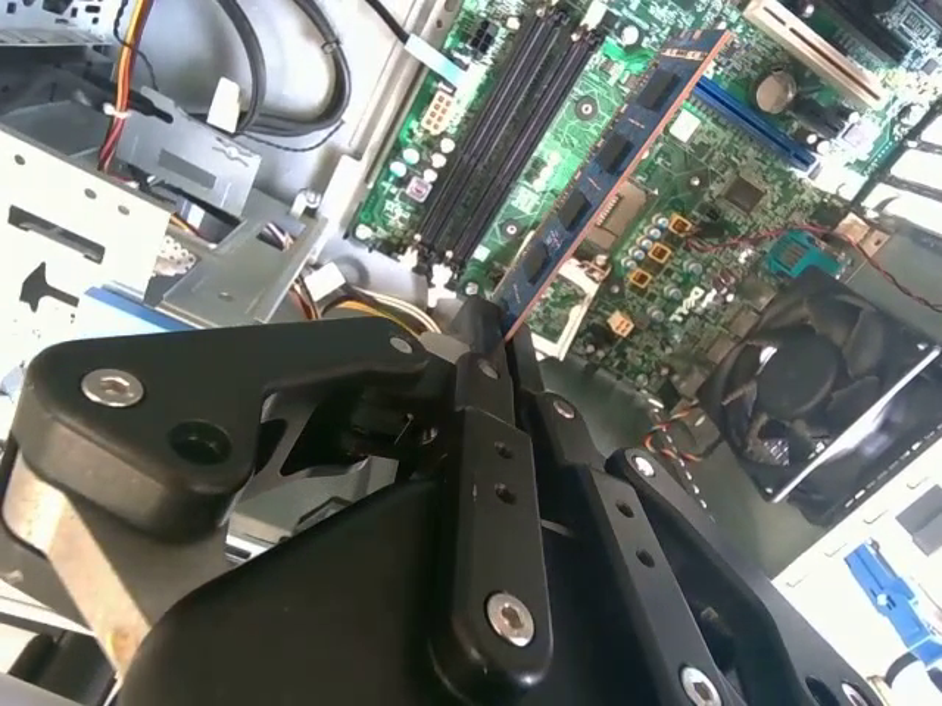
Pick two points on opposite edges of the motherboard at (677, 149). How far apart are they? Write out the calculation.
Physical span ≈ 23.5 cm
Edges: (450, 33), (831, 228)
Span in the image = sqrt((831 - 450)^2 + (228 - 33)^2) = 428 px
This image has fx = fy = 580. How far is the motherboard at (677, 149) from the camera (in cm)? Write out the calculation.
Depth = focal length * physical span / span in the image = 580 * 23.5 / 428 = 31.8 cm
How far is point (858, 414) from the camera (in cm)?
23.6
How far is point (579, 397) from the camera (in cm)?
35.1
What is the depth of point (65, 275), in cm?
19.1
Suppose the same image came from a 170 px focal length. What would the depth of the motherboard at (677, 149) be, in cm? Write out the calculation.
Depth = focal length * physical span / span in the image = 170 * 23.5 / 428 = 9.3 cm
